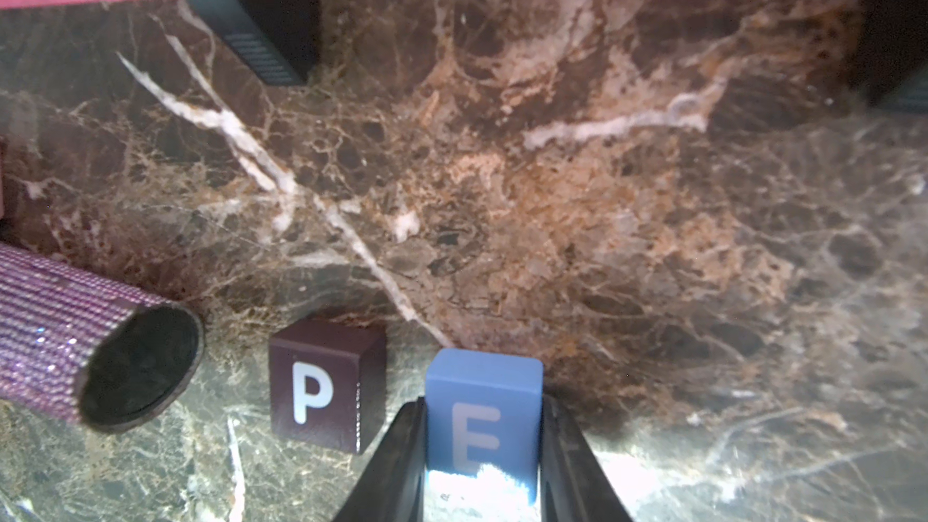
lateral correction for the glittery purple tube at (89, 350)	left
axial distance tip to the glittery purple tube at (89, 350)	9 millimetres
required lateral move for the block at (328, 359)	left
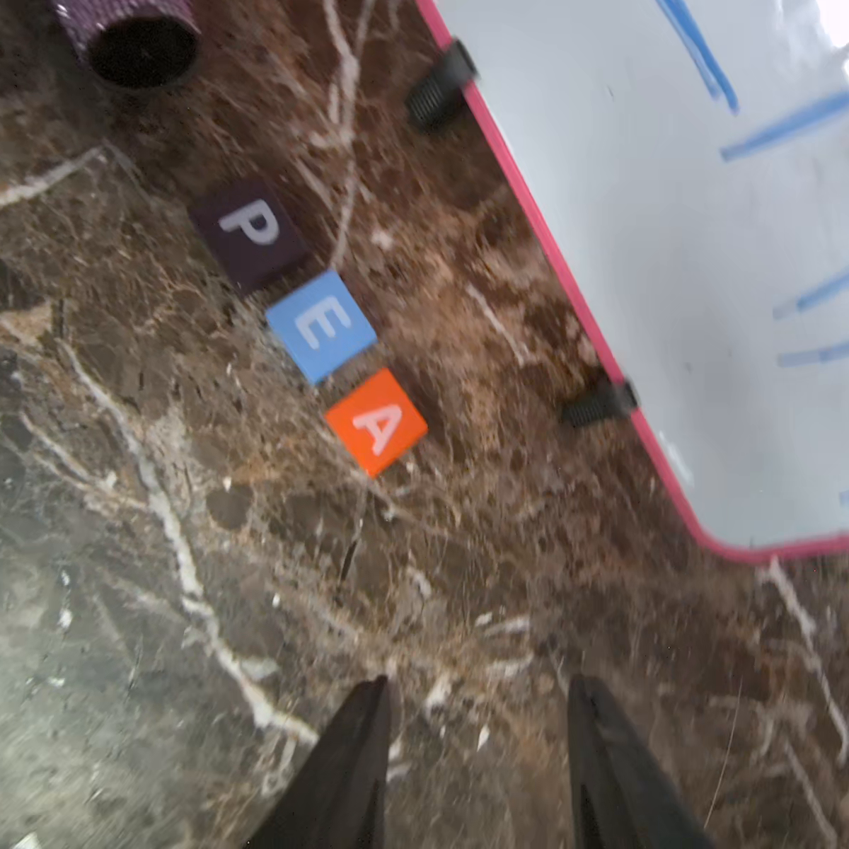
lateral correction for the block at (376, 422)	left
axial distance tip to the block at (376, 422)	107 millimetres
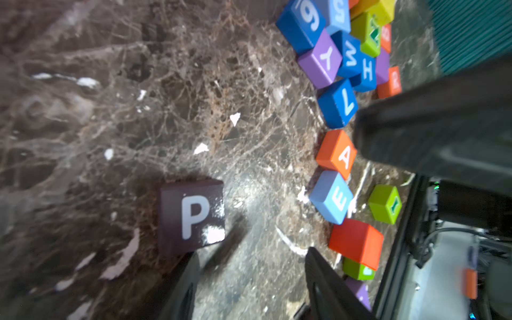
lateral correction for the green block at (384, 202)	right
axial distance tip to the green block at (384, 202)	84 millimetres
